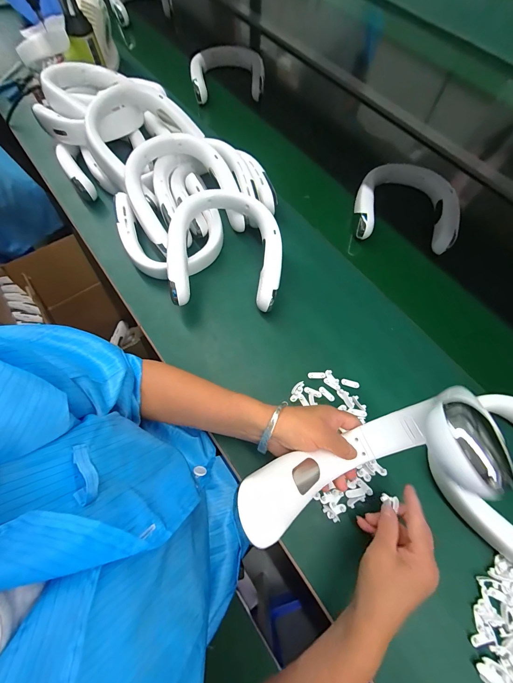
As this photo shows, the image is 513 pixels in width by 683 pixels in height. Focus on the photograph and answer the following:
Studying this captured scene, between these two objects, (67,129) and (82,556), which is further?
(67,129)

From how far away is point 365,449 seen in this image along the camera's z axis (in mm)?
343

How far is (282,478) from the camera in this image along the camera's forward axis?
0.27m

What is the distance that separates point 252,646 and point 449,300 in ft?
2.45

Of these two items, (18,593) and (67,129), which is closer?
(18,593)

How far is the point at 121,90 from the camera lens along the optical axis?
546mm

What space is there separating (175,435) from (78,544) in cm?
26.6

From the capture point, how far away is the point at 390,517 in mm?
338

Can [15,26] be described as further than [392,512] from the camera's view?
Yes

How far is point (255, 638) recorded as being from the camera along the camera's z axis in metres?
0.50

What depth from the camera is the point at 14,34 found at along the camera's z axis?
2.689ft

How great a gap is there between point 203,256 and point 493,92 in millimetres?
1502

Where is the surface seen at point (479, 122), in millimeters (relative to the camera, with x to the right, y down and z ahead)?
(981, -965, 1239)

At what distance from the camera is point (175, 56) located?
1.02 metres

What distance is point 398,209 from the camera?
63.3cm

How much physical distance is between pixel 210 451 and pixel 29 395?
312 millimetres

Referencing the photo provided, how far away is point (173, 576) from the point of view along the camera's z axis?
0.25 metres

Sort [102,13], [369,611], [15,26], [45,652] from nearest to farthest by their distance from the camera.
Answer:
1. [45,652]
2. [369,611]
3. [102,13]
4. [15,26]

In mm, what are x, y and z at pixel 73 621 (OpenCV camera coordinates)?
(-106, 162, 163)

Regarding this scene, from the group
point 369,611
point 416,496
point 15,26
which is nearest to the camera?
point 369,611

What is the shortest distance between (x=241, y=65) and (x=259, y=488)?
1.07 m

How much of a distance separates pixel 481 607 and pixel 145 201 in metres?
0.79

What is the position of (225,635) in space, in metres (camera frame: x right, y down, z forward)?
(-0.055, 0.529, 0.506)
